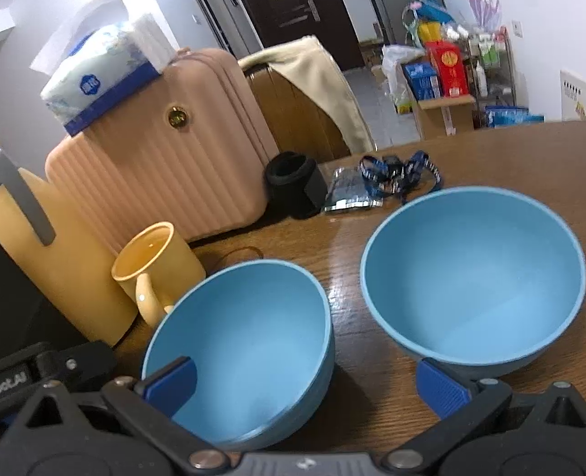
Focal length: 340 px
distance from the spot at pixel 164,25 to the spot at pixel 580,292 in meters?
=> ~2.77 m
i need the depth for the spot at pixel 580,292
(in meters)
=> ~0.14 m
What's the depth to the spot at pixel 69,41 in meters?
=> ~0.28 m
What is the depth value of the spot at pixel 147,129 in meters?
=> ~0.36 m
depth of the spot at pixel 242,2
(in meters)
=> ~3.75 m
depth from camera for the spot at pixel 341,48
(in meters)
=> ~4.06 m
